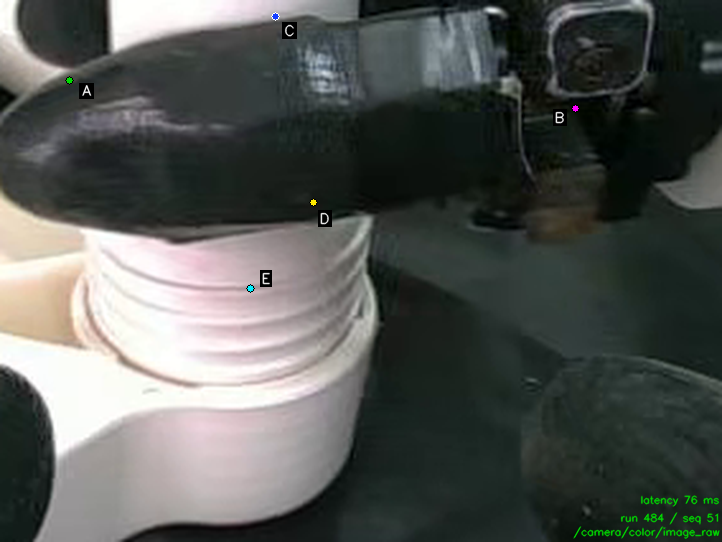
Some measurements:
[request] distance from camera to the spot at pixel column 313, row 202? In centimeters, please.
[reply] The distance from the camera to the spot at pixel column 313, row 202 is 13.0 centimetres.
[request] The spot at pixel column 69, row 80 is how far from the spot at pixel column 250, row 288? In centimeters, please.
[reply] Measured point to point, the spot at pixel column 250, row 288 and the spot at pixel column 69, row 80 are 4.6 centimetres apart.
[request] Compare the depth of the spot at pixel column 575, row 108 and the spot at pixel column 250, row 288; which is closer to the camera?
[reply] Comparing how far the spot at pixel column 575, row 108 and the spot at pixel column 250, row 288 are from the camera, the nearer is the spot at pixel column 575, row 108.
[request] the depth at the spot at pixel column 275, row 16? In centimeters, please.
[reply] From the lens, the spot at pixel column 275, row 16 is about 13.6 centimetres away.
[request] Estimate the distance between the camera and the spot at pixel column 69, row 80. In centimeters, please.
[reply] Relative to the camera, the spot at pixel column 69, row 80 sits at a depth of 13.1 centimetres.
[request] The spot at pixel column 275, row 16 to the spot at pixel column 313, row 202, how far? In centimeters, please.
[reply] A straight line from the spot at pixel column 275, row 16 to the spot at pixel column 313, row 202 would be 2.6 centimetres long.
